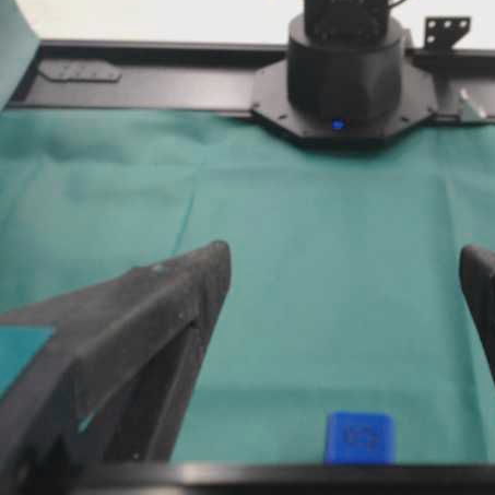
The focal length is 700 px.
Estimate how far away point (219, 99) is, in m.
0.792
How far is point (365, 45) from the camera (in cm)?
69.2
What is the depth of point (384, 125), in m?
0.711
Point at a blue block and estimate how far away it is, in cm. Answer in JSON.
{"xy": [357, 437], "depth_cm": 40.1}
